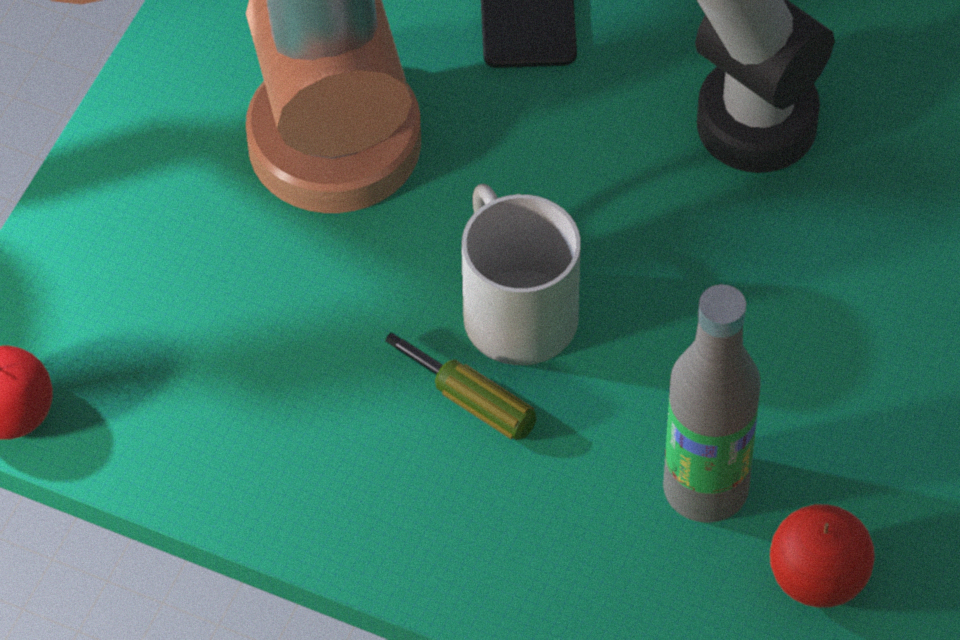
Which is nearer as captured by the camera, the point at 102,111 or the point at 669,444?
the point at 669,444

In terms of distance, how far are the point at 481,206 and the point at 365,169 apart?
9.7cm

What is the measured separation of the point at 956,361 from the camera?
8.121 ft

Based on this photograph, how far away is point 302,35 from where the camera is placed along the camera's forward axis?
2415mm

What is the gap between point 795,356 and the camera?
2.48m

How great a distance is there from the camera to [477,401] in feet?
7.98

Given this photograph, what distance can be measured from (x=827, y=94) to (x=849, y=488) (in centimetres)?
34.4

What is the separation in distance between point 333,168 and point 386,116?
7.3 cm

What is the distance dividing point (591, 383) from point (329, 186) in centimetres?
24.4

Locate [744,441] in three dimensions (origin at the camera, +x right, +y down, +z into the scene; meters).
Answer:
(0.178, 0.082, 2.329)

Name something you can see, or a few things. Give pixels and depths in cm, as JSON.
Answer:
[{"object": "bottle", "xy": [712, 413], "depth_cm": 228.6}, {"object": "screwdriver", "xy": [474, 392], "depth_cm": 243.5}]

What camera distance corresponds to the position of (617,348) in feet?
8.15

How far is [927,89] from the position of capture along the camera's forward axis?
260.8 centimetres

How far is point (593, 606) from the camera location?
2.37m

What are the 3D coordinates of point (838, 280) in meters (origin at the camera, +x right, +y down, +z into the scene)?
(0.261, -0.029, 2.514)

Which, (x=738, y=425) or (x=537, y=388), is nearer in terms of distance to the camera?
(x=738, y=425)

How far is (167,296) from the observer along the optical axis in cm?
251.2
